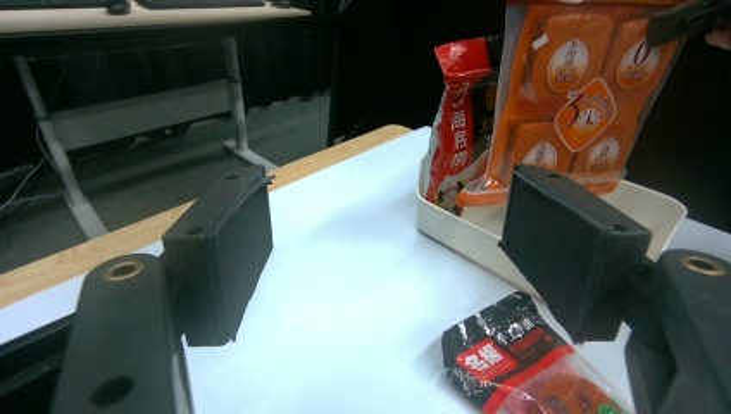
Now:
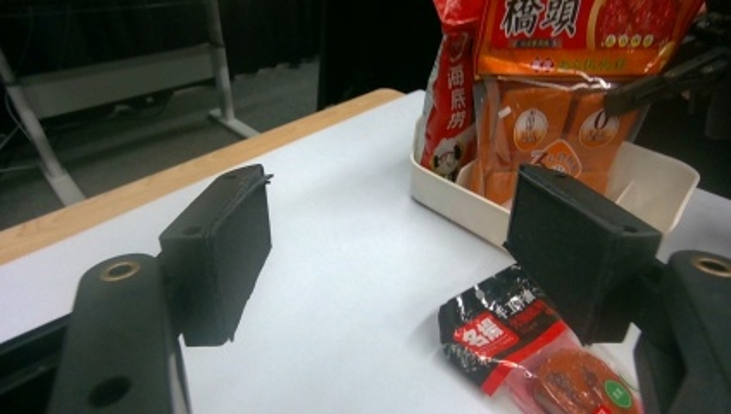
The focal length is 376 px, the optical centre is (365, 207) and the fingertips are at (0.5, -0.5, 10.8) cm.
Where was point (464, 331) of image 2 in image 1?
[467, 356]
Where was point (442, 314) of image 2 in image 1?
[445, 340]
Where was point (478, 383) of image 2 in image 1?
[479, 406]
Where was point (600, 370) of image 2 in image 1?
[595, 394]
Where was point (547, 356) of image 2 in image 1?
[544, 380]
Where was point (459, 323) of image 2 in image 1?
[461, 348]
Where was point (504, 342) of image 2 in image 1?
[503, 367]
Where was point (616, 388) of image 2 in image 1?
[609, 412]
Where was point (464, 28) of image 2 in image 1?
[465, 79]
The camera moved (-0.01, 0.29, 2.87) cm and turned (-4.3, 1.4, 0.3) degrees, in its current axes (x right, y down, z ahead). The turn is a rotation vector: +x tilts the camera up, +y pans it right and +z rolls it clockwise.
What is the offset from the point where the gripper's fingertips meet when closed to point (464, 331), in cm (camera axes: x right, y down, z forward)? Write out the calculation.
Same point in image 1: (467, 356)
Lens distortion: small
Without the rotation = (467, 356) rotated by (4.3, -1.4, -0.3) degrees = (455, 323)
Disparity in x = 455 − 464 = -9 px, too small to triangulate
Estimated depth ≈ 27.9 cm
Right of the camera = (x − centre x) × depth ÷ focal length = (464 − 365) × 27.9 ÷ 376 = 7.3 cm
Down from the camera = (y − centre y) × depth ÷ focal length = (331 − 207) × 27.9 ÷ 376 = 9.2 cm
Offset = (right, down, depth) − fingertips = (7.3, 9.2, 27.9) − (0.5, -0.5, 10.8) = (6.8, 9.7, 17.1) cm
Between the fingers? no
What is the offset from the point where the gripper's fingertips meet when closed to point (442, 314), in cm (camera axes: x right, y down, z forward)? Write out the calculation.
Same point in image 1: (445, 340)
Lens distortion: small
Without the rotation = (445, 340) rotated by (4.3, -1.4, -0.3) degrees = (434, 308)
Disparity in x = 434 − 442 = -8 px, too small to triangulate
Estimated depth ≈ 27.8 cm
Right of the camera = (x − centre x) × depth ÷ focal length = (442 − 365) × 27.8 ÷ 376 = 5.7 cm
Down from the camera = (y − centre y) × depth ÷ focal length = (314 − 207) × 27.8 ÷ 376 = 7.9 cm
Offset = (right, down, depth) − fingertips = (5.7, 7.9, 27.8) − (0.5, -0.5, 10.8) = (5.2, 8.4, 17.0) cm
Between the fingers? no
